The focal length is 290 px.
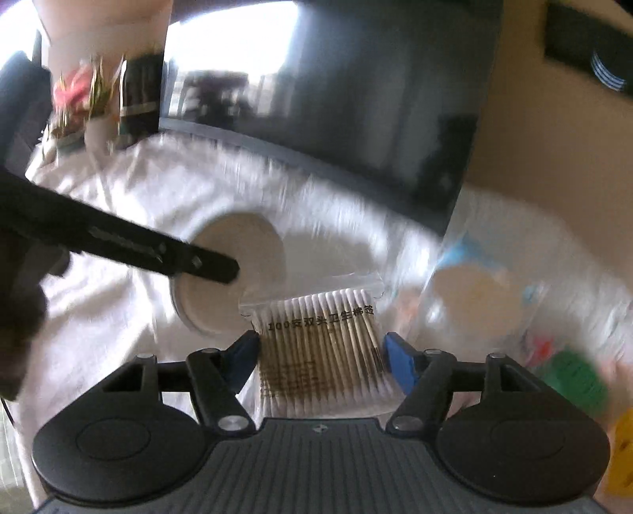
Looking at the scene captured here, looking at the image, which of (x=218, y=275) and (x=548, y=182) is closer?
(x=218, y=275)

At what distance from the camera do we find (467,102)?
18.7 centimetres

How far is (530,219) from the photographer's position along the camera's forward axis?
0.258 meters

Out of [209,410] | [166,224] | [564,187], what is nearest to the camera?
[209,410]

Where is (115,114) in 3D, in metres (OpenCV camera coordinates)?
(-0.667, -0.509, 0.666)

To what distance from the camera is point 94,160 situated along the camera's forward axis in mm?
506

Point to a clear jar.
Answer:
[471, 308]

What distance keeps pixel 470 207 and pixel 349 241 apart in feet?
0.485

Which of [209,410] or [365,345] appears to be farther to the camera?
[365,345]

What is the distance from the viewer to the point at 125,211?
14.34 inches

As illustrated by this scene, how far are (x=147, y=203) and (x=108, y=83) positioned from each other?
0.689 metres

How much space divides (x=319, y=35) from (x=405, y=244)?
0.873 feet

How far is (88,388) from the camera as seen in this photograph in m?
0.182

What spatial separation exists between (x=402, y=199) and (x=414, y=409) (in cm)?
23.3

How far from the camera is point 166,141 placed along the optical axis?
0.532 metres

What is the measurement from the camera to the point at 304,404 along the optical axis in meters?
0.120

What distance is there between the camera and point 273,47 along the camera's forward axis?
12.01 inches

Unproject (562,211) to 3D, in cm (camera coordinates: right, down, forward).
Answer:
(27.3, -7.1, 25.2)
